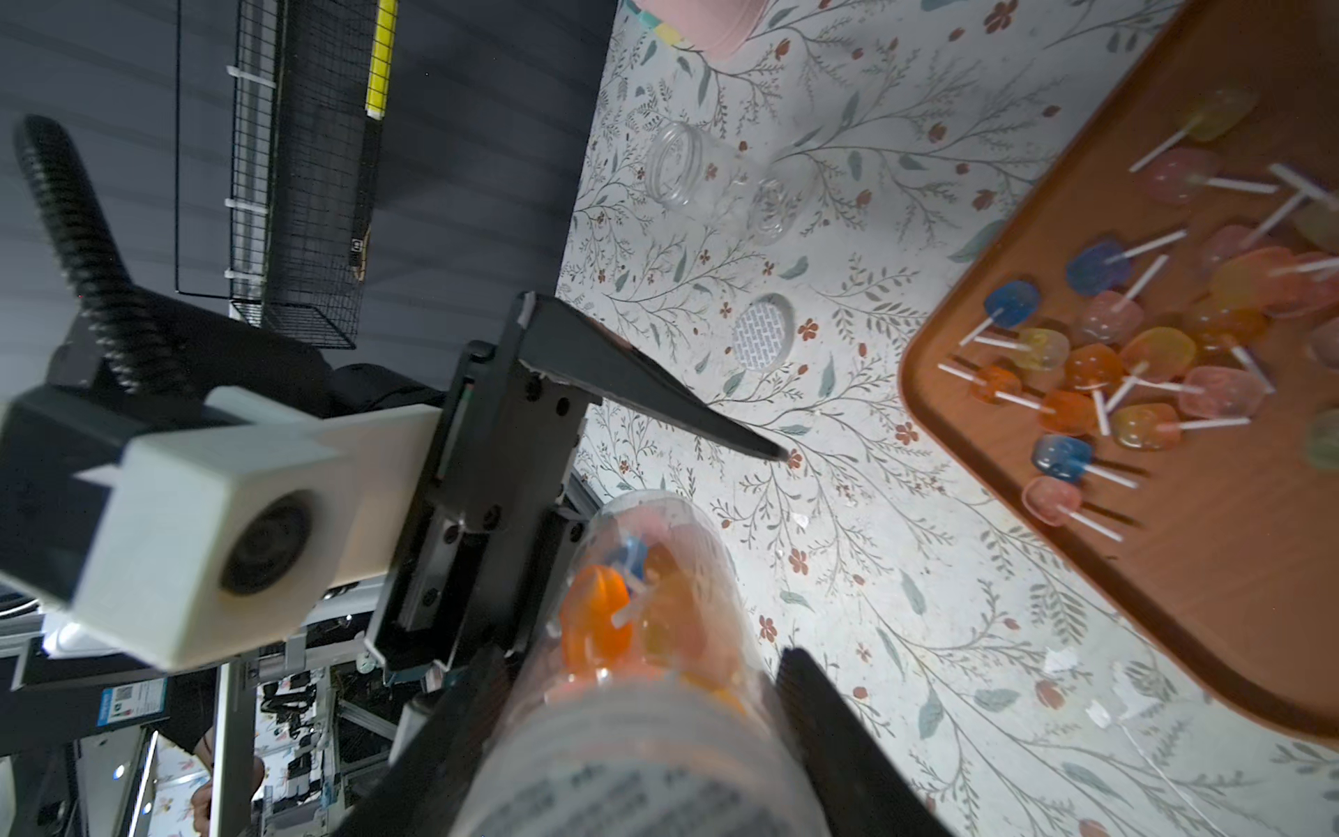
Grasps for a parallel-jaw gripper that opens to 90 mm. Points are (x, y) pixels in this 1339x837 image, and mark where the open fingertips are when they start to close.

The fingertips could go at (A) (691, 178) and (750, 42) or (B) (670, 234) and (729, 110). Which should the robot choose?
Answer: B

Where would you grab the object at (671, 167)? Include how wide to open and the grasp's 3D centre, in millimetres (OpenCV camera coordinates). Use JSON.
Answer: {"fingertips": [[674, 226], [713, 121]], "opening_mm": 73, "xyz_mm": [34, -166, 355]}

